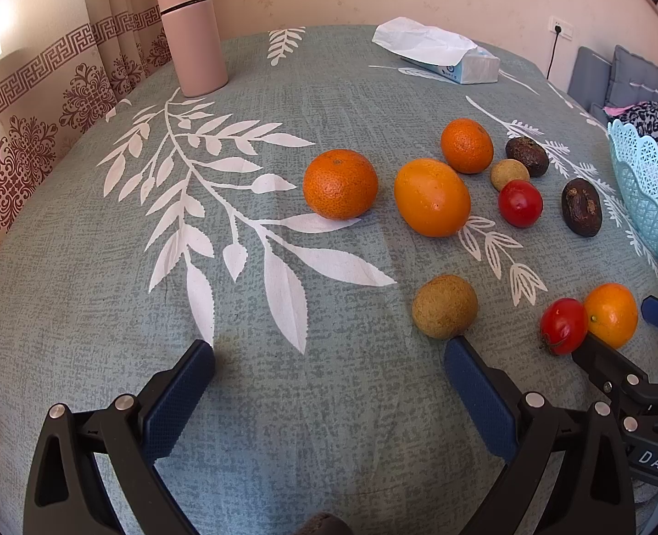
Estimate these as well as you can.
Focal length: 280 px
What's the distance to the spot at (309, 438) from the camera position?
3.6 in.
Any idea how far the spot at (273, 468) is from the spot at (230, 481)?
0.7 in.
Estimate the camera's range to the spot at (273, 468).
3.3 in.
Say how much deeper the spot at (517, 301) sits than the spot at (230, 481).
1.6 in.
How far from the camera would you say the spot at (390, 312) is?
4.7 in.
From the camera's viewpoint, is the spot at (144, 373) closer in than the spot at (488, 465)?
Nope.
